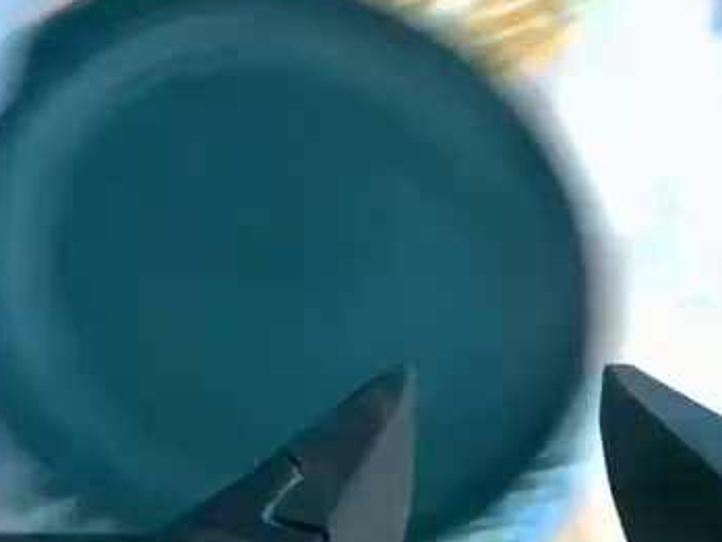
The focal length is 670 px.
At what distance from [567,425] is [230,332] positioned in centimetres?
11.0

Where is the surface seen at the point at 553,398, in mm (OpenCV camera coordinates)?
(63, 42, 213)

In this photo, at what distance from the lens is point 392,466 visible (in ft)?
0.276

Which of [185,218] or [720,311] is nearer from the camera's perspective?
[185,218]

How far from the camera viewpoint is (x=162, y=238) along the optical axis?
212 millimetres

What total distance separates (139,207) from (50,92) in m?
0.041

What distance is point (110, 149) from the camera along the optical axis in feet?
0.708

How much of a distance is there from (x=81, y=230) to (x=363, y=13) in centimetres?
12.3

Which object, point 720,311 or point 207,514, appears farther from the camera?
point 720,311

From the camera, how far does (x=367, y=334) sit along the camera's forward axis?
0.706 feet

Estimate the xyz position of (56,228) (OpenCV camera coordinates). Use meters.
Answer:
(-0.083, -0.012, 0.203)

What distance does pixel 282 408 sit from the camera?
0.199 meters

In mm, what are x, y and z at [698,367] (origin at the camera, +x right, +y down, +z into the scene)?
(137, 39, 256)

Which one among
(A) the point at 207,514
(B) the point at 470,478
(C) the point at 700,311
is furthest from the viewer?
(C) the point at 700,311

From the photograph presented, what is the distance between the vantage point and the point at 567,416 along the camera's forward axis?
0.213 m

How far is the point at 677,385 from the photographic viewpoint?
25.0 cm

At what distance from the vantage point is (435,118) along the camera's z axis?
0.249m

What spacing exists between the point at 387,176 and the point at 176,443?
0.111 metres

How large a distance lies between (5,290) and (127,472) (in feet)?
0.190

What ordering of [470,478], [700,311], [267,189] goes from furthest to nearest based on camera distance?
1. [700,311]
2. [267,189]
3. [470,478]

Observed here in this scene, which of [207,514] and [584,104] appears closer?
[207,514]

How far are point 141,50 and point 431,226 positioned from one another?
10.8 centimetres

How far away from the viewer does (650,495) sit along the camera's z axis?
0.080 meters
